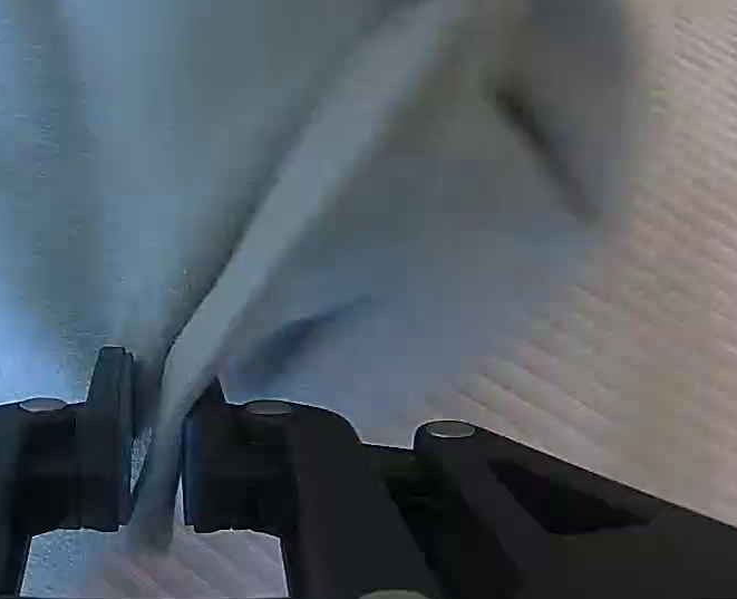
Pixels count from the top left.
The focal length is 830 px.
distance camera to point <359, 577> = 2.8 in
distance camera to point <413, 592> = 2.7 in
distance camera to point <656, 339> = 12.4 in
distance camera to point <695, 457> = 11.9 in
